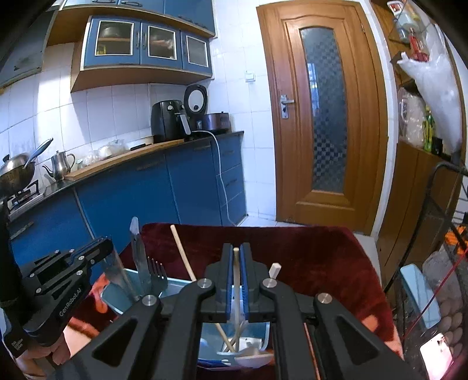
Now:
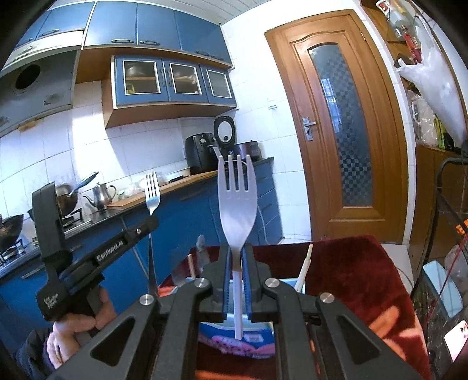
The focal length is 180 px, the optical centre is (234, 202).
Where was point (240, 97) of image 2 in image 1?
[217, 67]
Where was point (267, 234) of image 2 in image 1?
[230, 211]
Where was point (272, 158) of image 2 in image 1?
[242, 132]
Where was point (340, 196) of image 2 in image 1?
[310, 179]
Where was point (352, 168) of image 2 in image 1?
[326, 152]
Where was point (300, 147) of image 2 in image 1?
[273, 124]
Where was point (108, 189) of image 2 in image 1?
[67, 158]
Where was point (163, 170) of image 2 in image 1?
[125, 137]
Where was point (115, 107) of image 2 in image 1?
[82, 68]
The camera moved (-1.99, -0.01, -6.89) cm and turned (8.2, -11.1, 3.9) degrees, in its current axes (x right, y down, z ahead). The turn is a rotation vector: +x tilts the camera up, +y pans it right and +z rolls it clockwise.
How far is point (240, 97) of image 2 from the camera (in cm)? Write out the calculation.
Same point in image 1: (217, 67)
Lens distortion: too large to triangulate
Depth ≈ 143.8 cm
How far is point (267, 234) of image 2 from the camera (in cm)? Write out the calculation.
Same point in image 1: (230, 211)
Lens distortion: small
Corrected for the turn = (230, 211) rotated by (-8.2, 11.1, -3.9) degrees = (267, 237)
Disparity in y = 237 - 234 = 3 px, too small to triangulate
Depth ≈ 146.1 cm
